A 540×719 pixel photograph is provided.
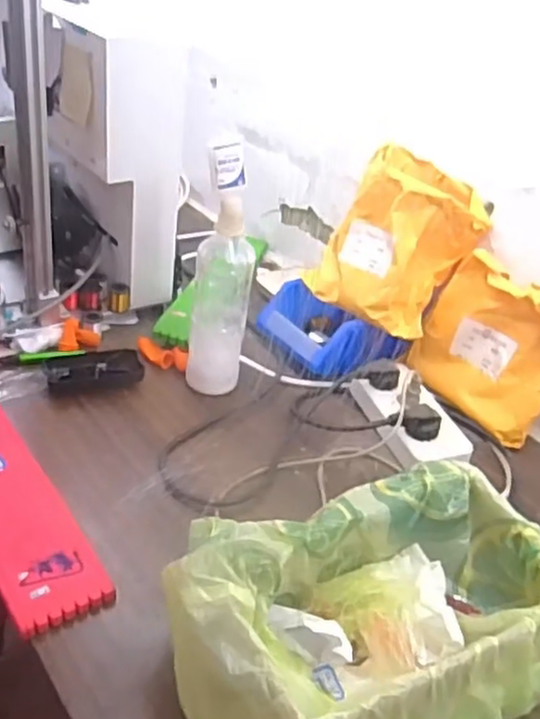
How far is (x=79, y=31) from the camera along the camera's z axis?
28.41 inches

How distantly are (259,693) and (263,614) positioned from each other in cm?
6.7

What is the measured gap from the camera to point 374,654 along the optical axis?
47.9 cm

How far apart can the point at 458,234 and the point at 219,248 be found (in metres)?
0.278

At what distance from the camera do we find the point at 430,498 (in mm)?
539

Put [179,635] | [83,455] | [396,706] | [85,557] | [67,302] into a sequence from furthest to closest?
[67,302] > [83,455] > [85,557] > [179,635] > [396,706]

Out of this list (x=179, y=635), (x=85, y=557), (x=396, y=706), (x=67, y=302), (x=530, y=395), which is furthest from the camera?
(x=67, y=302)

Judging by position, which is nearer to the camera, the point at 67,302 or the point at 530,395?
the point at 530,395

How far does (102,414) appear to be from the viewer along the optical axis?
2.380 ft

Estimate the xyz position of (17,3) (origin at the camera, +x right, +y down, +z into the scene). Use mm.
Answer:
(-233, -327, 626)

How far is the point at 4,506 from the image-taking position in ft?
1.922

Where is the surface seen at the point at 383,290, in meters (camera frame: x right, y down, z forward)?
(0.126, -0.077, 0.794)

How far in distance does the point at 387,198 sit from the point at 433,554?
0.408 meters

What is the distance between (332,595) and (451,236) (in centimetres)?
45.1

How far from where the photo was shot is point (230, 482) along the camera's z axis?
2.146 feet

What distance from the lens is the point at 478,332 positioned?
78.8 cm

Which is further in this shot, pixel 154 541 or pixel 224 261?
pixel 224 261

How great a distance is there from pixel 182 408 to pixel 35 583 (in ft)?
0.895

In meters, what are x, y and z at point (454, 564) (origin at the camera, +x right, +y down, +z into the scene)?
(0.146, 0.164, 0.552)

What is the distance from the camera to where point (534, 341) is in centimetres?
74.2

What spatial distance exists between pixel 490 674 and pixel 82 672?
285 mm

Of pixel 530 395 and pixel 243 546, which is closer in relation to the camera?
pixel 243 546

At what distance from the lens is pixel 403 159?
32.96 inches
